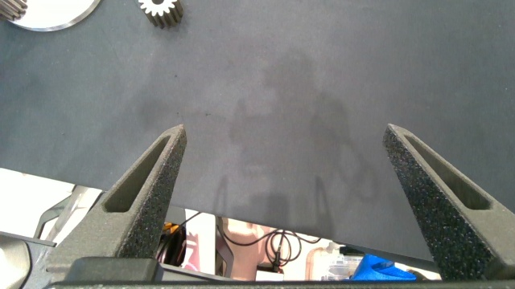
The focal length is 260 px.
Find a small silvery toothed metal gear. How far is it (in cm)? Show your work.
Location: (165, 15)
Opposite edges: (145, 14), (182, 14)
Size in pixels = 182 - 145 = 37 px
True size: about 4.0 cm
Depth = focal length * true size / size in pixels = 260 * 4.0 / 37 = 28.1 cm
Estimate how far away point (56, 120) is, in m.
0.29
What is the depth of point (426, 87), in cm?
30.0
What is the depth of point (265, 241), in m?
1.01
